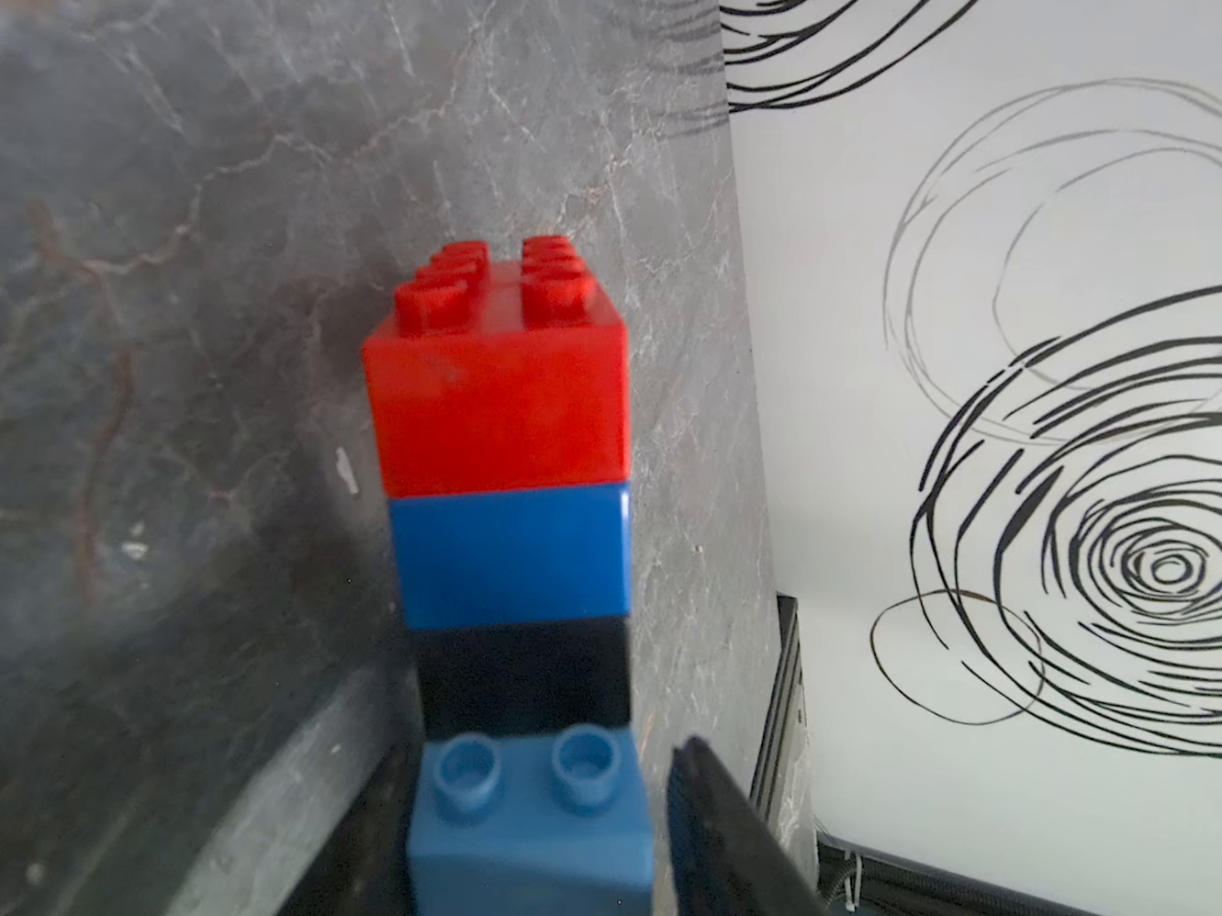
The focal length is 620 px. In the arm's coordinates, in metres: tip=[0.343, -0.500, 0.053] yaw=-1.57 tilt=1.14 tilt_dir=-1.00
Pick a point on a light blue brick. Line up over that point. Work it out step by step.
Light blue brick: at (527, 831)
Going straight down, the gripper lands at: (356, 712)
Gap right in the image: about -0.015 m (as if seen from straight overhead; perspective puts the point's pixel right of the landing spot)
Gap up in the image: about 0.000 m
Image right, in the arm's axes = (cos(yaw), sin(yaw)) = (cos(-1.57), sin(-1.57)) = (0.001, -1.000)
Image up, in the arm's axes = (-sin(yaw), cos(yaw)) = (1.000, 0.001)
Move = gap right * image right + gap up * image up = -0.015 * (0.001, -1.000) + 0.000 * (1.000, 0.001) = (0.000, 0.015) m
New position = tip + move = (0.343, -0.500) + (0.000, 0.015) = (0.343, -0.485) m
Length of the move = sqrt(0.000^2 + 0.015^2) = 0.015 m
Already lined up (within 0.02 m)? 0.015 < 0.02, so yes
